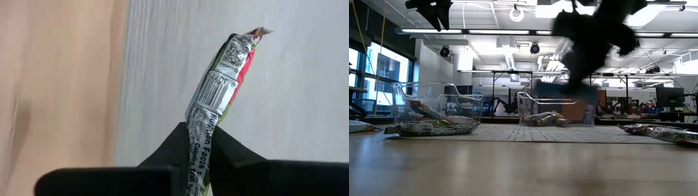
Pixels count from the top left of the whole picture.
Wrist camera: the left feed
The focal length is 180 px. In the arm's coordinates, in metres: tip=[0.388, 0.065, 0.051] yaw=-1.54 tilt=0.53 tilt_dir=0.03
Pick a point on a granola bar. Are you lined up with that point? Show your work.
Granola bar: pixel (218, 92)
Where the gripper would land: (187, 128)
Error right in the image ~ 0.010 m
Error up in the image ~ 0.017 m
Image right, in the arm's axes = (cos(yaw), sin(yaw)) = (cos(-1.54), sin(-1.54)) = (0.031, -1.000)
Image up, in the arm's axes = (-sin(yaw), cos(yaw)) = (1.000, 0.031)
Move = error right * image right + error up * image up = 0.010 * (0.031, -1.000) + 0.017 * (1.000, 0.031) = (0.017, -0.009) m
New position = tip + move = (0.388, 0.065) + (0.017, -0.009) = (0.405, 0.056) m
Distance to move = sqrt(0.017**2 + (-0.009)**2) = 0.019 m
Lined up (within 0.02 m)? 0.019 < 0.02, so yes
